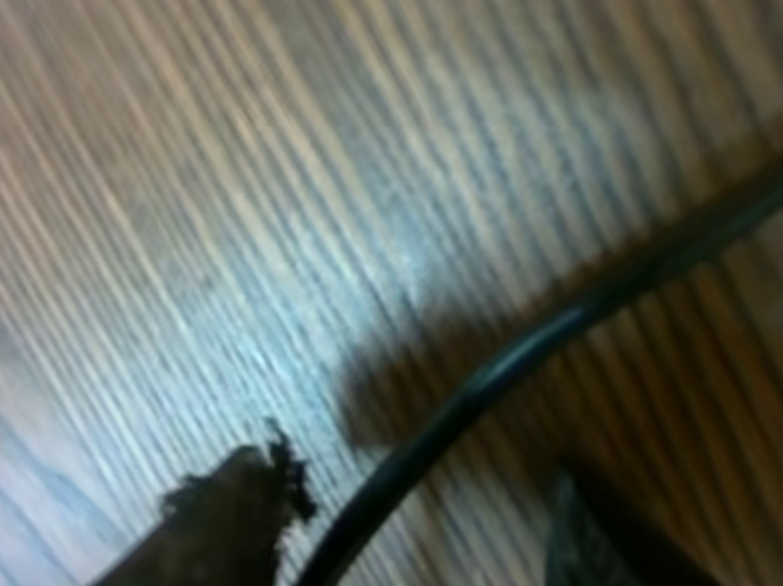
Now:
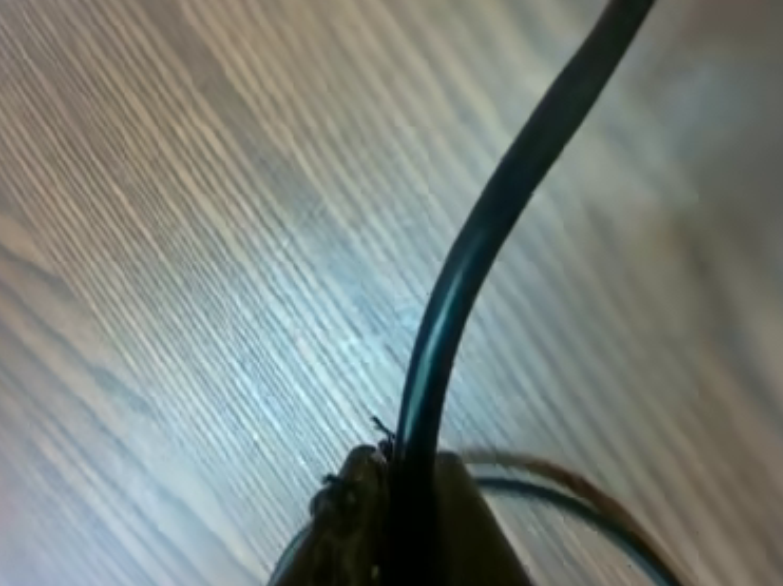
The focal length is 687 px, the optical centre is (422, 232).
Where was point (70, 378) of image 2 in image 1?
[2, 475]
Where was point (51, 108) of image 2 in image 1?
[13, 53]
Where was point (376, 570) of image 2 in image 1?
on the gripper
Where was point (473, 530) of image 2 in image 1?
on the gripper
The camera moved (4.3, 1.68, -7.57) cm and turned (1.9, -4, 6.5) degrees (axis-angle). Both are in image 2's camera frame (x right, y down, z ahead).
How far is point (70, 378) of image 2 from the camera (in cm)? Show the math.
Match in image 1: (2, 475)
Lens distortion: small
Without the rotation = (2, 475) rotated by (-1.9, 4, -6.5) degrees = (90, 534)
Parallax in y = 534 - 378 = 156 px
Pixels from centre = 534 - 232 = 302 px
Depth = (focal length * move down - pixels from centre * move ahead) / parallax = (687 * 1.68 - 302 * (-7.57)) / 156 = (1154.16 - (-2286.14)) / 156 = 3440.3 / 156 = 22.1 cm
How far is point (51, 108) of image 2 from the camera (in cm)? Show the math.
Match in image 1: (13, 53)
Lens distortion: small
Without the rotation = (13, 53) rotated by (-1.9, 4, -6.5) degrees = (63, 126)
Parallax in y = 126 - 108 = 18 px
Pixels from centre = 126 - 232 = -106 px
Depth = (focal length * move down - pixels from centre * move ahead) / parallax = (687 * 1.68 - (-106) * (-7.57)) / 18 = (1154.16 - 802.42) / 18 = 351.74 / 18 = 19.5 cm
